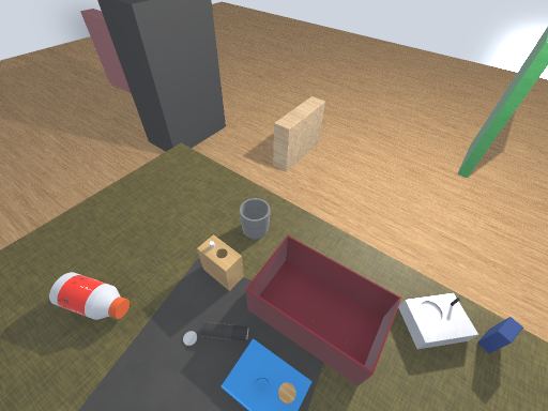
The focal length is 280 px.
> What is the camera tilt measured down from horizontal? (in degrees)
48°.
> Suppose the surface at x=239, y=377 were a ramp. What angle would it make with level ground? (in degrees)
0°.
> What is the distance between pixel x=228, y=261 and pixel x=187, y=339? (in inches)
5 in.
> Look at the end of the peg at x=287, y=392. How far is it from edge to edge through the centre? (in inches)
1 in.
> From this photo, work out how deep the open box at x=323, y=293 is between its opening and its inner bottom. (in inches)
3 in.
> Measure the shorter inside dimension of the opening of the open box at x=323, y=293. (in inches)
4 in.
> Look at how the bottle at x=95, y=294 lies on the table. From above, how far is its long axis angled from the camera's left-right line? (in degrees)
17°.
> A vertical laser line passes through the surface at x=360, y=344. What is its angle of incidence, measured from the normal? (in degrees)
0°.
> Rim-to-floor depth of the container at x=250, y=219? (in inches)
2 in.
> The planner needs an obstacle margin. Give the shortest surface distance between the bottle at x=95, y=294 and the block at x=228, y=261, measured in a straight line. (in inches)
5 in.
